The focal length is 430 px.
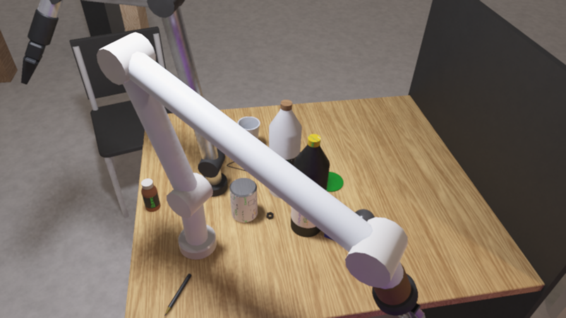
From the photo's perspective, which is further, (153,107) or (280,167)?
(153,107)

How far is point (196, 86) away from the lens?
1.057 meters

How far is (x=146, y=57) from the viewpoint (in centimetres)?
81.5

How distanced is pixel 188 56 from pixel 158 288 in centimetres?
56.1

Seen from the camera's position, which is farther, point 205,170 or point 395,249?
point 205,170

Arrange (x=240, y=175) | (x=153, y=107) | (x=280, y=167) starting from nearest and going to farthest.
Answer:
1. (x=280, y=167)
2. (x=153, y=107)
3. (x=240, y=175)

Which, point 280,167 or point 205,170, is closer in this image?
point 280,167

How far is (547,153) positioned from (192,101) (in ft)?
2.756

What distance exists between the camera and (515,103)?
44.20 inches

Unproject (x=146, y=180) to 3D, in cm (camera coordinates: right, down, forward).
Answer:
(-37.4, 6.0, 118.0)

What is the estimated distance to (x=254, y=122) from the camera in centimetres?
140.3

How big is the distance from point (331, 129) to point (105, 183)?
1582mm

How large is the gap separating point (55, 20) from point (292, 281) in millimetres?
904

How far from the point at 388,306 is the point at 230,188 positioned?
0.549m

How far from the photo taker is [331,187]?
4.305 ft

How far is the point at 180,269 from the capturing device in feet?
3.551

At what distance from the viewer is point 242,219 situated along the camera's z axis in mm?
1188

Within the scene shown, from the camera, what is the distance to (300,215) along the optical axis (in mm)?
1119

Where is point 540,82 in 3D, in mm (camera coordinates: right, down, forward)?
(616, -184, 1029)

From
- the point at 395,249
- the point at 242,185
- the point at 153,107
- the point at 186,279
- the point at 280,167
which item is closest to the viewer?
the point at 395,249

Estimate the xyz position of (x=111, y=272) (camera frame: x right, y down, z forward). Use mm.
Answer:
(-825, 545, 2067)

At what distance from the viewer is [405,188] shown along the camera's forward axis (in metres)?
1.320

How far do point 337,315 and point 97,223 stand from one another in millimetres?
1706
